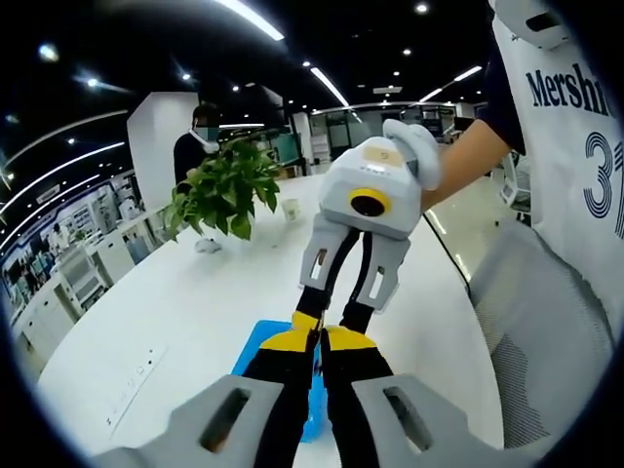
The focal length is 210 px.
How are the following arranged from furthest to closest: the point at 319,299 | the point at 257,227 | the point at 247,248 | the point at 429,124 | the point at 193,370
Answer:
the point at 429,124
the point at 257,227
the point at 247,248
the point at 193,370
the point at 319,299

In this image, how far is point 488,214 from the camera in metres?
2.02

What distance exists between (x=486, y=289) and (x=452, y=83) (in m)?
6.12

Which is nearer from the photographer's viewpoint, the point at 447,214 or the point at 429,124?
the point at 447,214

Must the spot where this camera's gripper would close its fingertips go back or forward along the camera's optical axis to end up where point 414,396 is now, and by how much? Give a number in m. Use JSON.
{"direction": "back", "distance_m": 0.073}

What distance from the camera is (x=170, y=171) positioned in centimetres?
265.6

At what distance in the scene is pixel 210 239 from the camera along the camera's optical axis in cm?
66.5

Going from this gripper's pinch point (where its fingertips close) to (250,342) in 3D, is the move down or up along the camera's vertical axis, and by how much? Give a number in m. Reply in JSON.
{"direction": "down", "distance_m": 0.096}

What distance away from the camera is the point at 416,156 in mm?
121

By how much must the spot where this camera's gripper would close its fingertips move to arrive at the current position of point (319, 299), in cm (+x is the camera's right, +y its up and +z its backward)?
(-0.1, 0.9, -3.8)

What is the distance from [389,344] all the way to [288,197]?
3.281ft

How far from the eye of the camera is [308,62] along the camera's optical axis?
9.625 feet

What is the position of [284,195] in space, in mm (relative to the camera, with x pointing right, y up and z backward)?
(-192, 241, -1225)

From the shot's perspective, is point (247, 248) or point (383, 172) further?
point (247, 248)

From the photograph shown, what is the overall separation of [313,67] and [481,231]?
4.04m

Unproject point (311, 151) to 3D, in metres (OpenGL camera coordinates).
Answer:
(-0.136, 2.592, -6.025)

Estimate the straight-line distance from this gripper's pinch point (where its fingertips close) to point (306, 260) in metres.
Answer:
0.07

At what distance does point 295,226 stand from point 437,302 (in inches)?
21.32

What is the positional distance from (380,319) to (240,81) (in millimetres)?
4472

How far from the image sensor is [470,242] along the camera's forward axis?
1.65 meters

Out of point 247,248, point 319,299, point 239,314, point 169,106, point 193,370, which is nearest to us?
point 319,299

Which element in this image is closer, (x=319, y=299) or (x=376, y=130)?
(x=319, y=299)

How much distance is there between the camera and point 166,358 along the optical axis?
0.884 feet

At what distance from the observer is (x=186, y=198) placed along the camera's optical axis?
0.50 meters

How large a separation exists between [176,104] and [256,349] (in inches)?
156.41

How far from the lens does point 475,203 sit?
243.0 cm

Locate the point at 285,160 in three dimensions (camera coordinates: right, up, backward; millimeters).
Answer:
(-267, 652, -1699)
